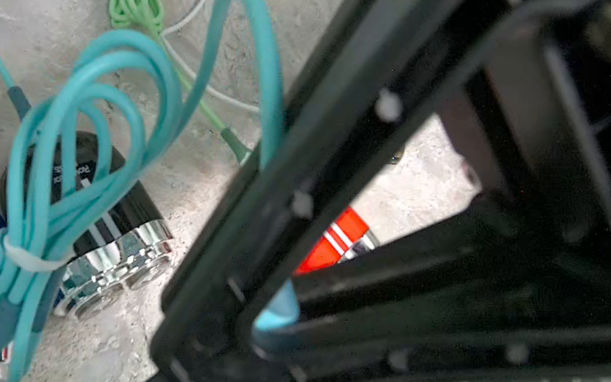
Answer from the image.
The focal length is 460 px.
> For this photo, is point (319, 52) or point (55, 346) closer to the camera?
Point (319, 52) is nearer the lens.
> Say which is more distant from the camera: point (140, 306) or point (175, 324).
Farther: point (140, 306)
> Can you tell how far point (271, 228) is from the camera (centimetres)? A rough figure will do.
6 centimetres from the camera.
> Compute the norm of the vector from point (319, 52) to point (7, 86). (Unit: centimetres) A rough figure will do.
I get 20 centimetres.
> Please give distance of point (175, 324) from point (11, 118). (Unit: centimetres) A rough figure will do.
I'd say 19 centimetres.
> From the camera, how far is point (11, 118) (centimetres)? A rough figure will do.
Somewhere near 20 centimetres.
